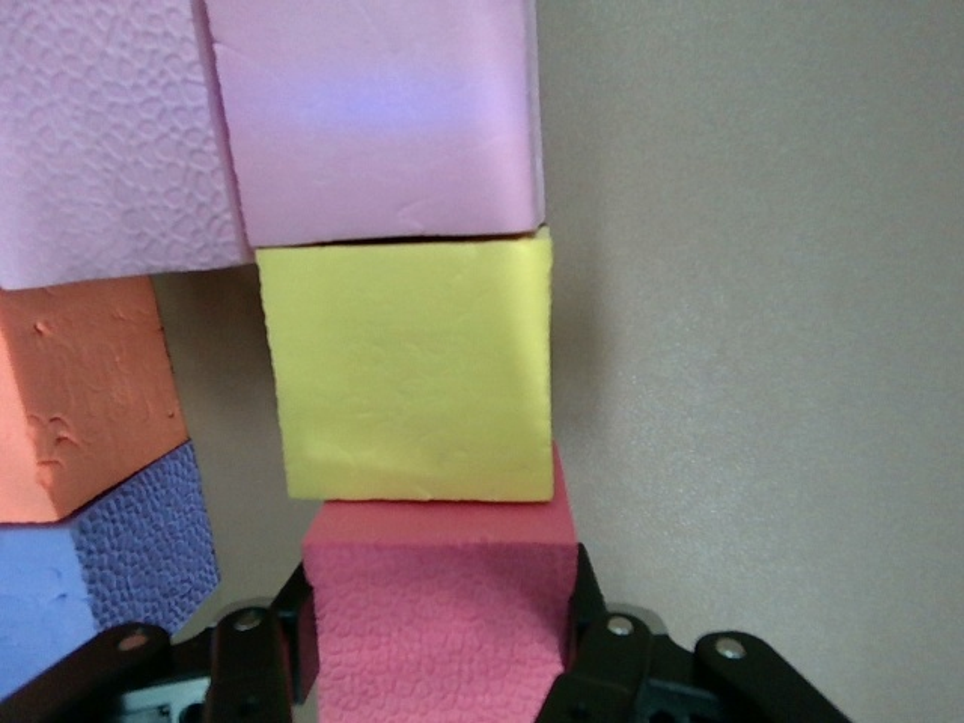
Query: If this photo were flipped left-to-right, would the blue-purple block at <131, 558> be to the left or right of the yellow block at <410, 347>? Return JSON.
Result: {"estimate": "right"}
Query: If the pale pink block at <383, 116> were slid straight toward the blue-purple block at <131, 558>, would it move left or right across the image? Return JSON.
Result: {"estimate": "left"}
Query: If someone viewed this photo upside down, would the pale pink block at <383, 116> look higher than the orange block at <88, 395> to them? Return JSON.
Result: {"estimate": "no"}
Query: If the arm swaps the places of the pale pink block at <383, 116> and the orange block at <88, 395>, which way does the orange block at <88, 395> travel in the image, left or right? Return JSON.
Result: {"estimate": "right"}
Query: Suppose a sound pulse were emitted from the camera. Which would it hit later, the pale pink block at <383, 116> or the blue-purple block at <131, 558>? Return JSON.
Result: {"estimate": "the blue-purple block"}
